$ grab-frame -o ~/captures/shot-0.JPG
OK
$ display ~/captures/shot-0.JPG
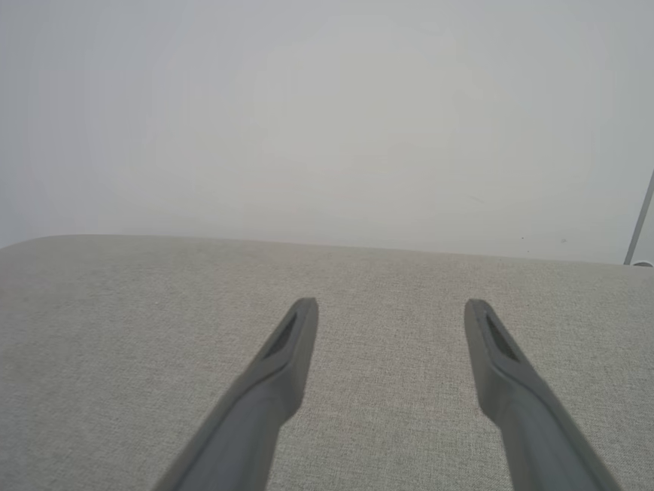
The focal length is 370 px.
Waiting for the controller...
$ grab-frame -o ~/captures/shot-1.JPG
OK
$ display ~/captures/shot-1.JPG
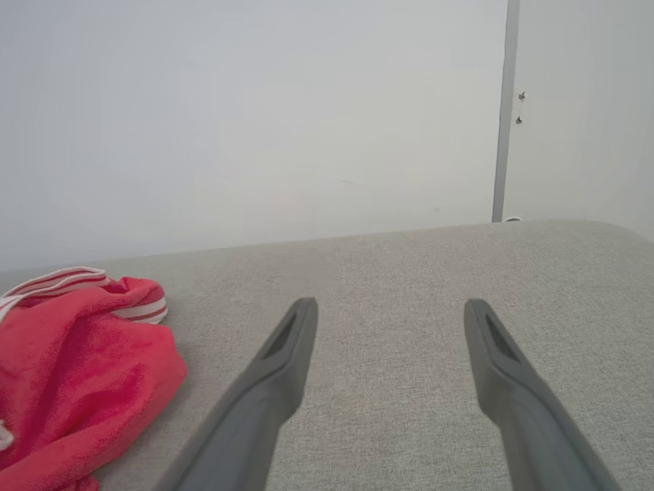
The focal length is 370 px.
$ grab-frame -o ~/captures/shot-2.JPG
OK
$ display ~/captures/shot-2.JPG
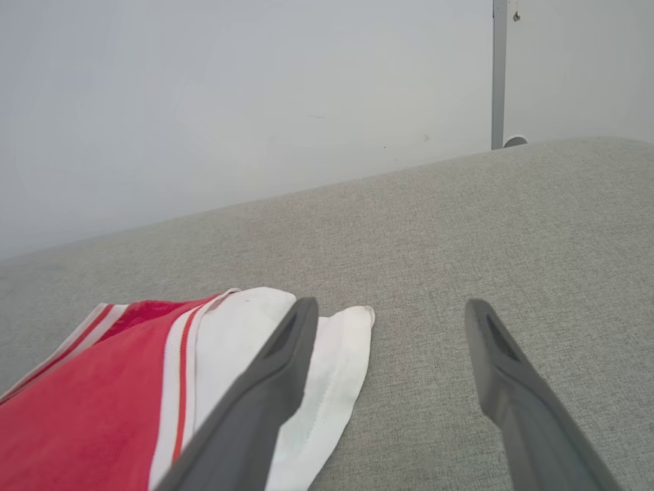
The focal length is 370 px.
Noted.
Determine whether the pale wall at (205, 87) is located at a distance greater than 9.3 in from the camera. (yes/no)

yes

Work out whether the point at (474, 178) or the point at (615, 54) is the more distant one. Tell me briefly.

That would be the point at (615, 54).

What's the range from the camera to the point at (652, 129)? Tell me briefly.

22.7 in.

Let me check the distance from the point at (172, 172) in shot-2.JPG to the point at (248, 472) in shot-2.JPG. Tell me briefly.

~22.5 in

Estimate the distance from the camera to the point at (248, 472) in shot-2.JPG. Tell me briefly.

The point at (248, 472) in shot-2.JPG sits about 2.7 in away.

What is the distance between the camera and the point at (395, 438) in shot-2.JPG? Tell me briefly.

The depth is 7.3 in.

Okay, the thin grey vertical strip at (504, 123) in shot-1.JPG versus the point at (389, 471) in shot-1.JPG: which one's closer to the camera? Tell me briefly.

The point at (389, 471) in shot-1.JPG sits closer.

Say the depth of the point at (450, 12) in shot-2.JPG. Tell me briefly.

Roughly 17.4 in.

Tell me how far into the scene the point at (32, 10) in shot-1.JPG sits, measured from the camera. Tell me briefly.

That's 20.4 in.

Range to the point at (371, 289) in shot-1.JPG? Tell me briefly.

About 13.2 in.

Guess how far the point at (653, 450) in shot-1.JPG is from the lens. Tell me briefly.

It's about 6.8 in away.

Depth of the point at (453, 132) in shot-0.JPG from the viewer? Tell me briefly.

Estimated at 21.0 in.

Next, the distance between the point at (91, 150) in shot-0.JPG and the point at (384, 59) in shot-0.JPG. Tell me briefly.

Around 22.3 in.

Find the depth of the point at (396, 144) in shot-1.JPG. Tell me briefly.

Depth: 22.5 in.

